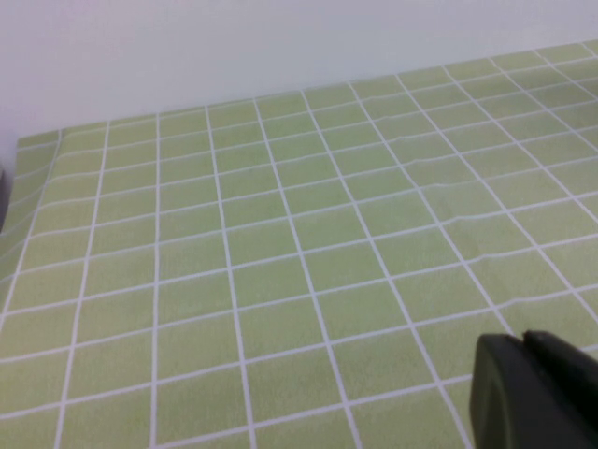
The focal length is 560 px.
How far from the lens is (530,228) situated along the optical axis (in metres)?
0.411

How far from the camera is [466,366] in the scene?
32.5 cm

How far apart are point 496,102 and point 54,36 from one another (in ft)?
1.408

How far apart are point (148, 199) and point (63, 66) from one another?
0.179 meters

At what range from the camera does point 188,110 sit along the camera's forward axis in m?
0.608

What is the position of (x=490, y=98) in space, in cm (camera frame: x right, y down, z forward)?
(19.6, -13.3, 57.1)

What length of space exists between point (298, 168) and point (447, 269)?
0.565 feet

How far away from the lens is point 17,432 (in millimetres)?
318

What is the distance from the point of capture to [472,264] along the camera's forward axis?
389 mm

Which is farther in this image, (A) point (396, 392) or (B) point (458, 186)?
(B) point (458, 186)

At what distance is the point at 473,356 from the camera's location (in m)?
0.329

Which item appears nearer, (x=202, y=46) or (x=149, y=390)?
(x=149, y=390)

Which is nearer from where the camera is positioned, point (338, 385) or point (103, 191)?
point (338, 385)

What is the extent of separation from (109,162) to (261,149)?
144 millimetres

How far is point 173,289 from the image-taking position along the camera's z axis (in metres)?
0.398

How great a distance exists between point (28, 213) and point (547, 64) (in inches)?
21.53

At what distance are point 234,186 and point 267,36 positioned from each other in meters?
0.177

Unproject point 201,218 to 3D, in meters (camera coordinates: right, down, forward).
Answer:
(-0.076, -0.011, 0.459)

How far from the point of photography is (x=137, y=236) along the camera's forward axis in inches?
17.63

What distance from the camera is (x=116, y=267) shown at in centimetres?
42.2

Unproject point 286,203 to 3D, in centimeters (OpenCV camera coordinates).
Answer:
(-0.7, -2.3, 46.3)
